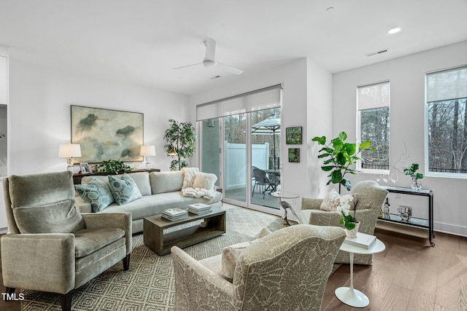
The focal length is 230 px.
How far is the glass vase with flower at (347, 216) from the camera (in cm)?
184.0
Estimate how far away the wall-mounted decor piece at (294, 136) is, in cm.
413.3
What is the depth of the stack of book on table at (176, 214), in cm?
297.1
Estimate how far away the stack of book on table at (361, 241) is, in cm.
188.4
